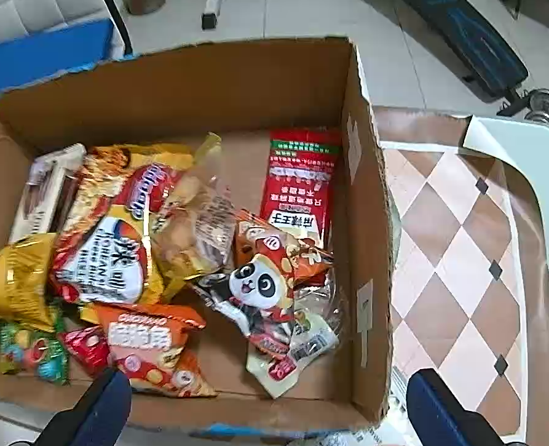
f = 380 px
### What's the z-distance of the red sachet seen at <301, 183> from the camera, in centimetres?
The camera is 30.7 centimeters from the red sachet seen at <301, 183>.

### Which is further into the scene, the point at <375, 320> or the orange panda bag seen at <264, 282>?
The orange panda bag seen at <264, 282> lies farther out.

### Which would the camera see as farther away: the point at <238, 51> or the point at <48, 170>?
The point at <48, 170> is farther.

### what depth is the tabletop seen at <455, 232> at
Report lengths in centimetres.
30.6 centimeters or so.

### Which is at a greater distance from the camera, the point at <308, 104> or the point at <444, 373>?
That's the point at <308, 104>.

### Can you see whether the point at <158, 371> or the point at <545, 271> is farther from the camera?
The point at <545, 271> sits farther back.

